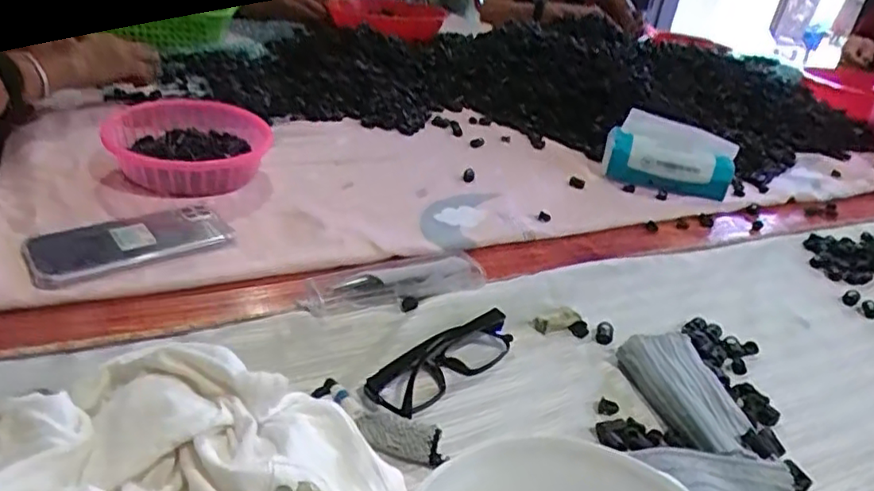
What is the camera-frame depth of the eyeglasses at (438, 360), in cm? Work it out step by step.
Edges: (370, 401), (505, 316)
True size across the view ≈ 12.1 cm
Apparent size = √((505 - 370)² + (401 - 316)²) = 160 px
Focal length ≈ 620 px
Distance from the camera = focal length · true size / apparent size = 620 · 12.1 / 160 = 46.9 cm
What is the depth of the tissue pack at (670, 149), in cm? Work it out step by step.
Edges: (606, 139), (734, 175)
True size across the view ≈ 18.3 cm
Apparent size = √((734 - 606)² + (175 - 139)²) = 133 px
Distance from the camera = focal length · true size / apparent size = 620 · 18.3 / 133 = 85.3 cm
